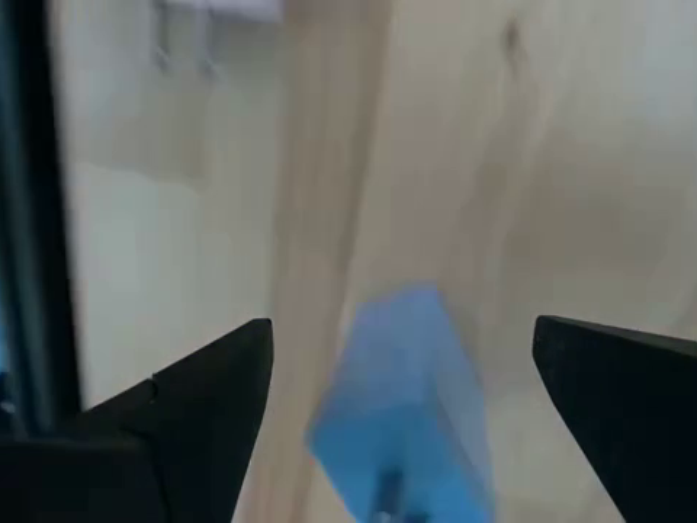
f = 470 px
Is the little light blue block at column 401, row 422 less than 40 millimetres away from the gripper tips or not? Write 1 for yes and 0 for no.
1
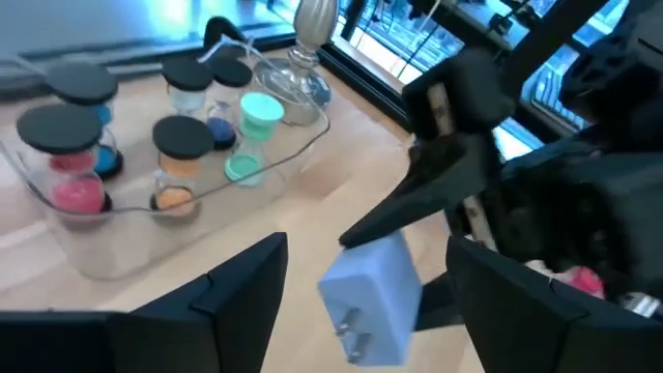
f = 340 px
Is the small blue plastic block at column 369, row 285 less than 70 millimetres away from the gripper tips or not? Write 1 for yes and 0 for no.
1
